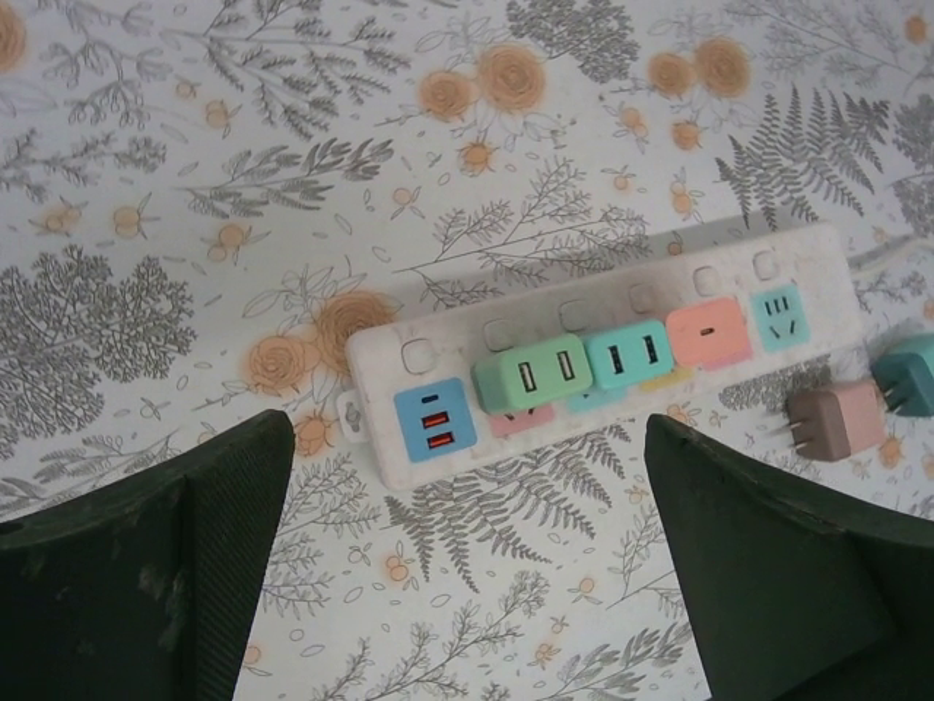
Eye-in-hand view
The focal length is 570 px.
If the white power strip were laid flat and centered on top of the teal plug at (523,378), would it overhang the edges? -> Yes.
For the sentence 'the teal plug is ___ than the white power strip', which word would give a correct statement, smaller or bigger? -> Smaller.
